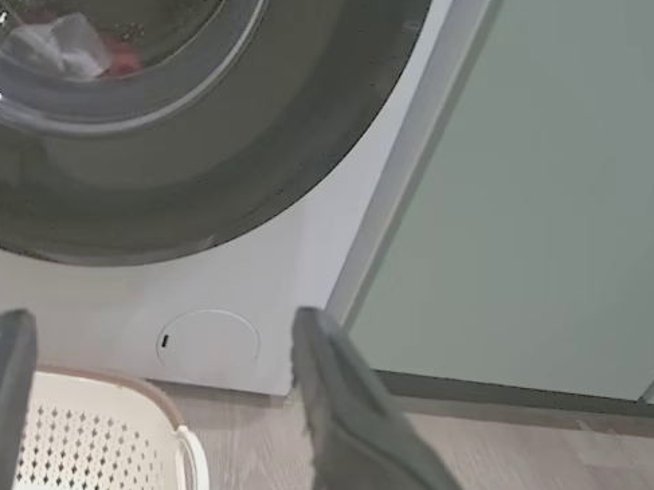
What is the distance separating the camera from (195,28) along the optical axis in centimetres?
52.3

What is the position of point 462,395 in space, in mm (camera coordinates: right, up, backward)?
(165, -189, -878)

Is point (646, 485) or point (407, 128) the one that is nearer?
point (407, 128)

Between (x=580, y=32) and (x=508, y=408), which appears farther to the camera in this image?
(x=508, y=408)

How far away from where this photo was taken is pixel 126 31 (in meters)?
0.524

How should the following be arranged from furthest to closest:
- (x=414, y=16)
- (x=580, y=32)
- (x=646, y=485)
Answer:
(x=646, y=485) → (x=580, y=32) → (x=414, y=16)

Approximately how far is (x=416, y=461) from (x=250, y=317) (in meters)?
0.629

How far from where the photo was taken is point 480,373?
0.828m

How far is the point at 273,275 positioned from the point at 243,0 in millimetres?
275

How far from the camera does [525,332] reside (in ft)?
2.628

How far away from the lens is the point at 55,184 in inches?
20.84

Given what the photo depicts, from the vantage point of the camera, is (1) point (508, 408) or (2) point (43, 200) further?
(1) point (508, 408)

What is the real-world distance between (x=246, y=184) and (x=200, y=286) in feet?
0.571

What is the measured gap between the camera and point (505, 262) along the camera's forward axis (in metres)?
0.728

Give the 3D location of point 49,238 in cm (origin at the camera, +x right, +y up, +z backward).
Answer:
(-22.9, 0.6, -51.7)

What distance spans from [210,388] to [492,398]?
14.06 inches

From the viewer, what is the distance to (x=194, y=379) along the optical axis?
739 millimetres

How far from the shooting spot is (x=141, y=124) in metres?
0.523

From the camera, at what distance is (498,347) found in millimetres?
807

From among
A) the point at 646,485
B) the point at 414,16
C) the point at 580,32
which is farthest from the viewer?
the point at 646,485

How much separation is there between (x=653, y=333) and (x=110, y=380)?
62.8 cm

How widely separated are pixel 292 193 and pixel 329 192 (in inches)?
5.17

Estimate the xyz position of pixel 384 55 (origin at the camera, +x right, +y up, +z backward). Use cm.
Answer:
(3.7, 12.8, -46.7)
